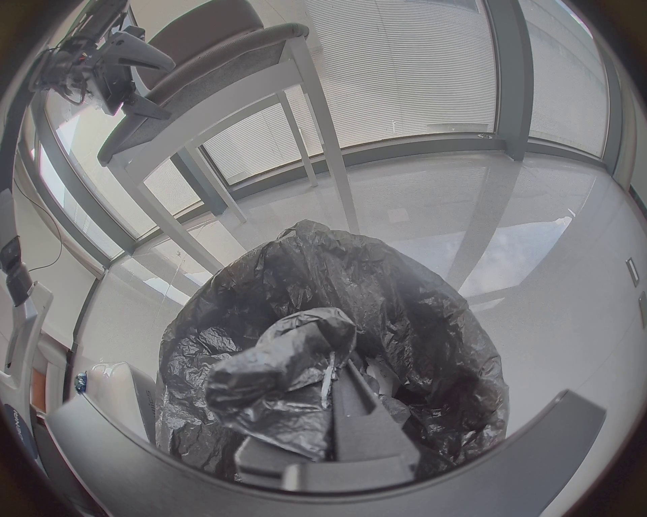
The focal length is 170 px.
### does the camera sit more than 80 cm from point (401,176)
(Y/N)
N

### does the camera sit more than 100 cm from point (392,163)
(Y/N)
N

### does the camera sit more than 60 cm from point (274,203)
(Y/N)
Y

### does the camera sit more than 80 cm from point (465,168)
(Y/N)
N

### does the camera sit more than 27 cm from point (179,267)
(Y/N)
Y

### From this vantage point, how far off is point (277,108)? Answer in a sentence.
Point (277,108) lies at roughly 22.2 in from the camera.

